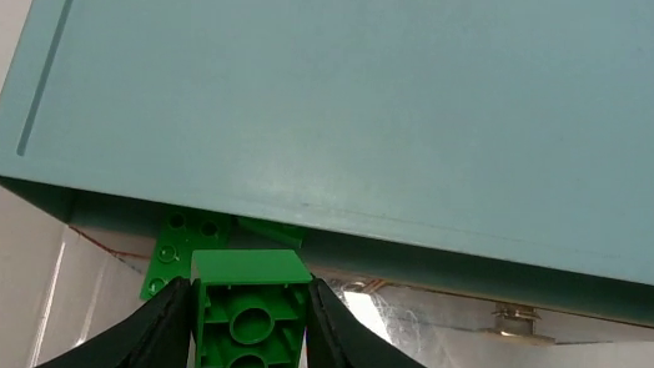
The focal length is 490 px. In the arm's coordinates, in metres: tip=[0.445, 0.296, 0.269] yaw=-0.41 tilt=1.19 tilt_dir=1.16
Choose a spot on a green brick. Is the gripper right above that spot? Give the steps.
Green brick: at (244, 359)
Spot straight below the gripper: (250, 290)
Error right in the image ≈ -0.001 m
Error up in the image ≈ -0.021 m
Image right, in the arm's axes = (cos(yaw), sin(yaw)) = (cos(-0.41), sin(-0.41)) = (0.917, -0.399)
Image up, in the arm's axes = (-sin(yaw), cos(yaw)) = (0.399, 0.917)
Move = error right × image right + error up × image up = -0.001 × (0.917, -0.399) + (-0.021) × (0.399, 0.917) = (-0.009, -0.019) m
New position = tip + move = (0.445, 0.296) + (-0.009, -0.019) = (0.436, 0.277) m
Distance to move = √((-0.009)² + (-0.019)²) = 0.021 m
Lined up (within 0.02 m)? 0.021 ≥ 0.02, so no
